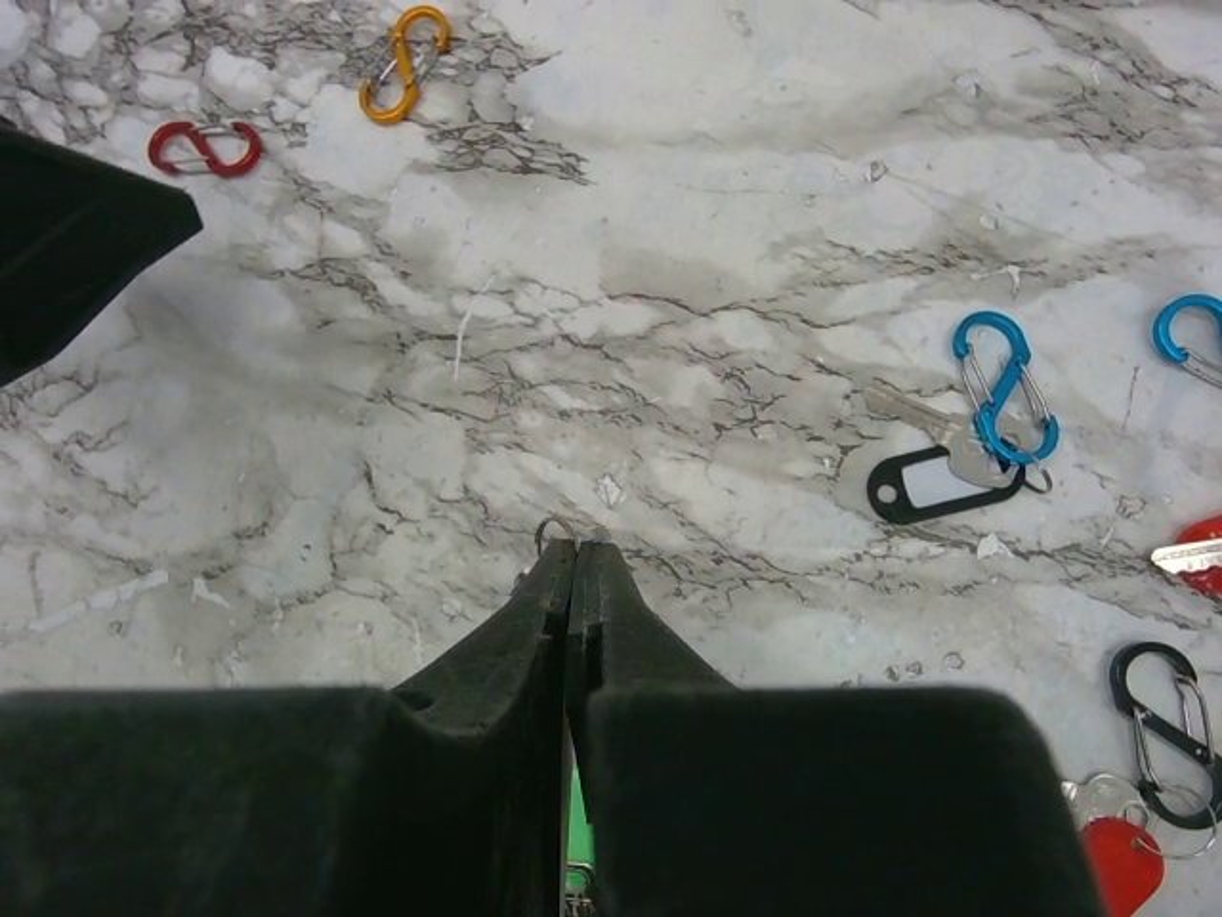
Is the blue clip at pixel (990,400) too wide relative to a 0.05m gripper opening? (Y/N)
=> N
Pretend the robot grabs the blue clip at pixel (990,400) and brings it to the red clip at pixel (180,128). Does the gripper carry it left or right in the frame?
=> left
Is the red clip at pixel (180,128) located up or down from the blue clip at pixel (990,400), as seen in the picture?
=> up
